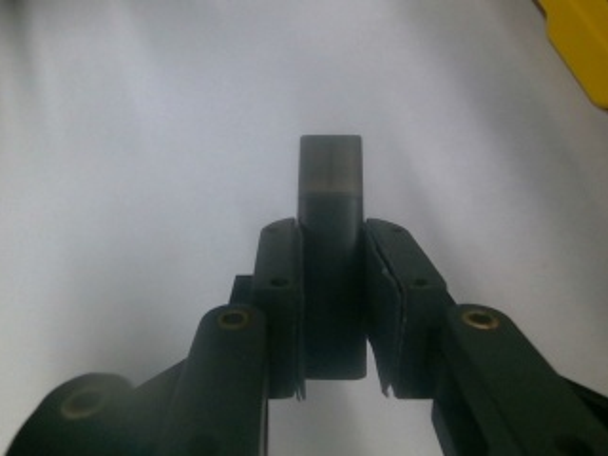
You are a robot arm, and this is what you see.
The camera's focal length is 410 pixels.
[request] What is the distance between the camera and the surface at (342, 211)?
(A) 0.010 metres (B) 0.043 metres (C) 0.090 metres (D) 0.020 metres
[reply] C
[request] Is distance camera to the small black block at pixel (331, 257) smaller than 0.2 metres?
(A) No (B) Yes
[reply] B
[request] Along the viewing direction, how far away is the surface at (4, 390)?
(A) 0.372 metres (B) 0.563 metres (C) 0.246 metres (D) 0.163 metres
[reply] D
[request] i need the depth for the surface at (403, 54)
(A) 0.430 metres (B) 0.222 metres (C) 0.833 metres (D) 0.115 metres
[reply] B
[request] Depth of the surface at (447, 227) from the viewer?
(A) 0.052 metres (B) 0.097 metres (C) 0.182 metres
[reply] C
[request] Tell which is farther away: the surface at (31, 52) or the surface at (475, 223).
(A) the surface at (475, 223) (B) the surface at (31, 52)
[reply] B
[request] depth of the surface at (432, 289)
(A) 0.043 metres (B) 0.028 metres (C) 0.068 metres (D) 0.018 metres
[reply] C
